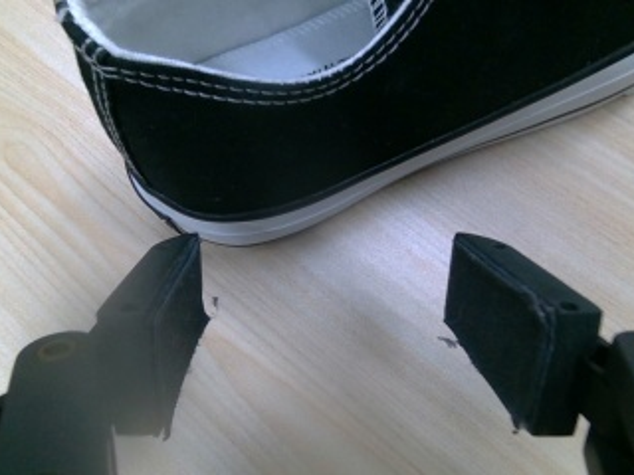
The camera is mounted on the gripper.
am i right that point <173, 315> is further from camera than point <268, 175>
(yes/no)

No.

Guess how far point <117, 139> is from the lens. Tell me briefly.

Point <117, 139> lies at roughly 9.6 cm from the camera.

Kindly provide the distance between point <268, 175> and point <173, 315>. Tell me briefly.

The actual distance between point <268, 175> and point <173, 315> is close to 4.5 cm.

